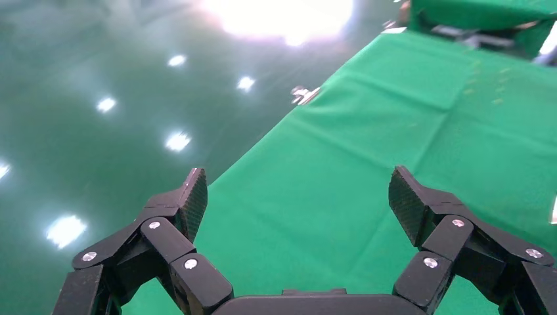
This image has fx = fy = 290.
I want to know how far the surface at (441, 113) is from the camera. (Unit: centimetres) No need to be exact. 74 cm from the camera.
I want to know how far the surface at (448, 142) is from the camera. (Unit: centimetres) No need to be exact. About 68 cm.
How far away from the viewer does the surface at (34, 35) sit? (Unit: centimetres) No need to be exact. It's about 94 cm away.
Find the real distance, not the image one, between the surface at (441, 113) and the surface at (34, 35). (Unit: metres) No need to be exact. They're about 1.28 m apart.
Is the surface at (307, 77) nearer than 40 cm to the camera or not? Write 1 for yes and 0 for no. 0
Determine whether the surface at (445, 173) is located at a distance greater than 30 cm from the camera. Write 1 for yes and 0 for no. 1
